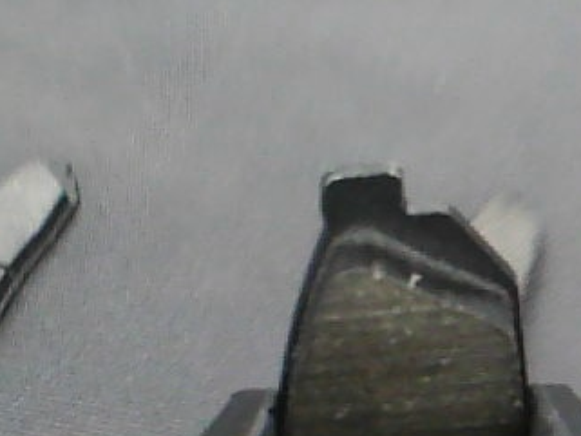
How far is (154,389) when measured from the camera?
36.1 centimetres

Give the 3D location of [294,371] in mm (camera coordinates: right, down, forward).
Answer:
(0, 20, 114)

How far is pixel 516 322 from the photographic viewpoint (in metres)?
0.113

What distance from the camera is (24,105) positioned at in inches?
18.18

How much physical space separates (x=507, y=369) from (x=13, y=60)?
16.51 inches

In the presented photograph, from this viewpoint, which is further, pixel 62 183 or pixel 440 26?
pixel 440 26

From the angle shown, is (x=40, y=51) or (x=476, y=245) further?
(x=40, y=51)

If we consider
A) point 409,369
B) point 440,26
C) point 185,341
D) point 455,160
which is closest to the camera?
point 409,369

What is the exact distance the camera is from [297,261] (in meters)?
0.387

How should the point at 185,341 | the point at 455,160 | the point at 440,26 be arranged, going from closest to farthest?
the point at 185,341
the point at 455,160
the point at 440,26

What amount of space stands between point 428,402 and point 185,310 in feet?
0.909

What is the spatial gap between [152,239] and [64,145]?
7.5 centimetres

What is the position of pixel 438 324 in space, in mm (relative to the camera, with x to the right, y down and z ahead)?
(18, 13, 110)

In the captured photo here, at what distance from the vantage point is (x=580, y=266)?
37.0 cm

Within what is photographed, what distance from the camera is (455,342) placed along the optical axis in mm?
110

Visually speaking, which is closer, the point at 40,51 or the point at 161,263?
the point at 161,263

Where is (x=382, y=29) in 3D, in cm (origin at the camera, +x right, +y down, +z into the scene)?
(4.8, -9.9, 46.8)

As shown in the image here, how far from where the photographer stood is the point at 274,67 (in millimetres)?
460

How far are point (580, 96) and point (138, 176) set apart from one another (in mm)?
215

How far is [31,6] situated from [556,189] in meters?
0.298

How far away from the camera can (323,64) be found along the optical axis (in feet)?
1.503

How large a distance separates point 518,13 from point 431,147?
0.342ft

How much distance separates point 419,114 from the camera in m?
0.431
